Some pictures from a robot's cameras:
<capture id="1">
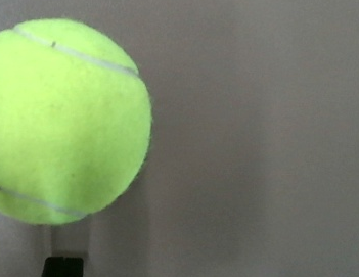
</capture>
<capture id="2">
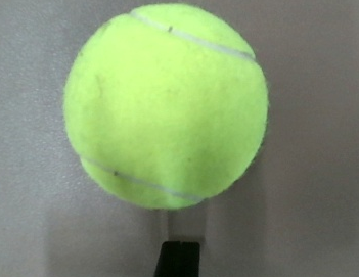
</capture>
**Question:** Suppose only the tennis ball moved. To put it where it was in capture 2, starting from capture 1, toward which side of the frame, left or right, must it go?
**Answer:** Right.

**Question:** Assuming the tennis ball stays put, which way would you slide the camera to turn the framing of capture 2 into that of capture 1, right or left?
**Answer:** Right.

